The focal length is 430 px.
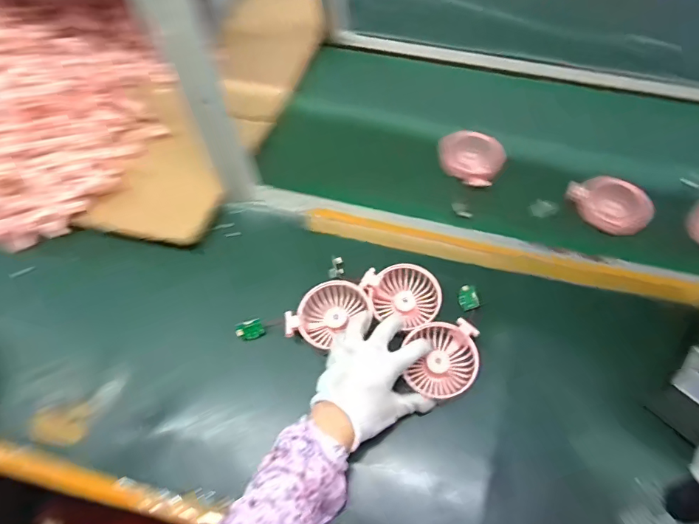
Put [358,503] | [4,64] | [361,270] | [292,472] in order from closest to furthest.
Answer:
1. [292,472]
2. [358,503]
3. [361,270]
4. [4,64]

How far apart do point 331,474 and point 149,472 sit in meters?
0.231

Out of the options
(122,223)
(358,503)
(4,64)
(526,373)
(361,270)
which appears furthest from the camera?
(4,64)

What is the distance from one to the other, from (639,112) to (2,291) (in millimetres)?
1258

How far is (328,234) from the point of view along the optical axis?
0.633 metres

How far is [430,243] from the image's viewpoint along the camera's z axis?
601 millimetres

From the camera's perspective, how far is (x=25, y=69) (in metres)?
0.751

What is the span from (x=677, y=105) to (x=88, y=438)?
1188mm

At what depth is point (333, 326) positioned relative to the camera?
54.3 cm

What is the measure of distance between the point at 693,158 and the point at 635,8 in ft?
1.290

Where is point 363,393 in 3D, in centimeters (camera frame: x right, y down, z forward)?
(1.7, 13.9, 45.6)

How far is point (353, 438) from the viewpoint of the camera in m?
0.429

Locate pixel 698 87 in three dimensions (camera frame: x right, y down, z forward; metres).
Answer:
(0.740, -0.370, 0.844)

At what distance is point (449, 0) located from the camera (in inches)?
54.44

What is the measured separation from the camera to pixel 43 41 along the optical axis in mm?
791

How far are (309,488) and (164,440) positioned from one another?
22.3 cm

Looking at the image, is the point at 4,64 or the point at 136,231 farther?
the point at 4,64

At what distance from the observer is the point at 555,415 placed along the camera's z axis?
1.608 feet

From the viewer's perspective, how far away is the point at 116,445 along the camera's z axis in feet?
1.700

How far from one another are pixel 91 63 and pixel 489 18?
3.748 feet

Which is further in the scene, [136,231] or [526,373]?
[136,231]

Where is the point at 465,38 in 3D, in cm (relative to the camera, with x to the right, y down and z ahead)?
(40.3, -76.9, 145.8)

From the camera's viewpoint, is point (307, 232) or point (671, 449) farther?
point (307, 232)
